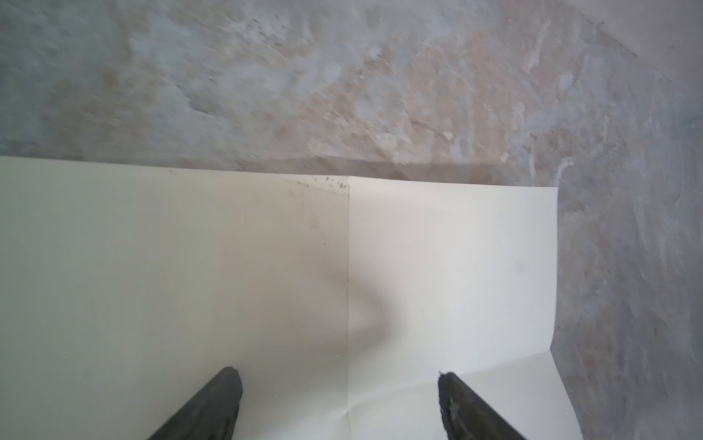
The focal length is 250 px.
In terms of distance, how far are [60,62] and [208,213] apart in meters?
0.07

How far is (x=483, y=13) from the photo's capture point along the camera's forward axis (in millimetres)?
211

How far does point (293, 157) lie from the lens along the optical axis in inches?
4.77

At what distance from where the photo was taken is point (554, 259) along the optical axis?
19.9 cm

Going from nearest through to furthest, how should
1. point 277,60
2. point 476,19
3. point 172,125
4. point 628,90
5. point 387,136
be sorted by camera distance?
point 172,125 < point 277,60 < point 387,136 < point 476,19 < point 628,90

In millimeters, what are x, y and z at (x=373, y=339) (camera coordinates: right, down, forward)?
(11, 55, 120)

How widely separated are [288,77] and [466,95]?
0.13m

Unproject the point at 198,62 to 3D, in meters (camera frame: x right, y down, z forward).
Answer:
(-0.067, -0.064, 0.110)

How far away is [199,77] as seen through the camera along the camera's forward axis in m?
0.11

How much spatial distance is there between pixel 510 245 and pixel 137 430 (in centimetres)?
21.2

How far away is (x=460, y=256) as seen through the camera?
0.15 m

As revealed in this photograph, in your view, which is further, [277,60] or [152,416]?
[277,60]

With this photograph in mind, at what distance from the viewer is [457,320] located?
0.14 metres

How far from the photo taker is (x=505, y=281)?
0.17 metres

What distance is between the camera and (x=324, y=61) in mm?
138

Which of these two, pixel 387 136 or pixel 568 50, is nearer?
pixel 387 136

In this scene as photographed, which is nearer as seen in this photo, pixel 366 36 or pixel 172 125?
pixel 172 125

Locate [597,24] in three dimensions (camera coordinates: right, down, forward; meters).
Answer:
(0.266, -0.196, 0.300)

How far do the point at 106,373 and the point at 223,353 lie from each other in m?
0.04

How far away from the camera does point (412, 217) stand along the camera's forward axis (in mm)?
141

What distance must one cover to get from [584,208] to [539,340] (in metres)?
0.12

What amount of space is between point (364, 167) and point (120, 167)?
4.11 inches

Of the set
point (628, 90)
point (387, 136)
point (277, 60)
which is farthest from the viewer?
point (628, 90)
